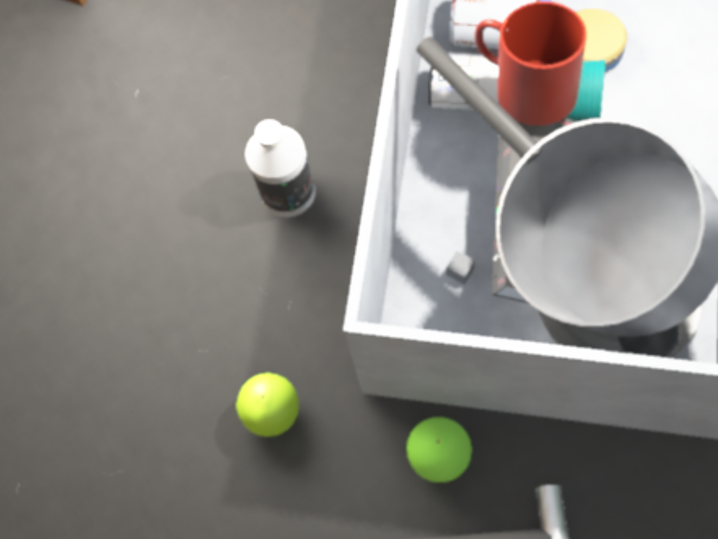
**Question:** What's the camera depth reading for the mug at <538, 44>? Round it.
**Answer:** Roughly 1.2 m.

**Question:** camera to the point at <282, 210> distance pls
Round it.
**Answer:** Roughly 1.3 m.

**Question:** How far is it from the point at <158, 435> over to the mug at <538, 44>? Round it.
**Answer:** Roughly 0.6 m.

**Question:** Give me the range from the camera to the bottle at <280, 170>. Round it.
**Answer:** Roughly 1.2 m.

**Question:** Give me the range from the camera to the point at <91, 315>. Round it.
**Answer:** Roughly 1.3 m.

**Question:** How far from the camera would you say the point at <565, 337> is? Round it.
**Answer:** Roughly 1.2 m.

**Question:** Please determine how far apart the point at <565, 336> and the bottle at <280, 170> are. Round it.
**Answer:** Roughly 0.4 m.

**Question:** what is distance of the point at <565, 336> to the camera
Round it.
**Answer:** Roughly 1.2 m.

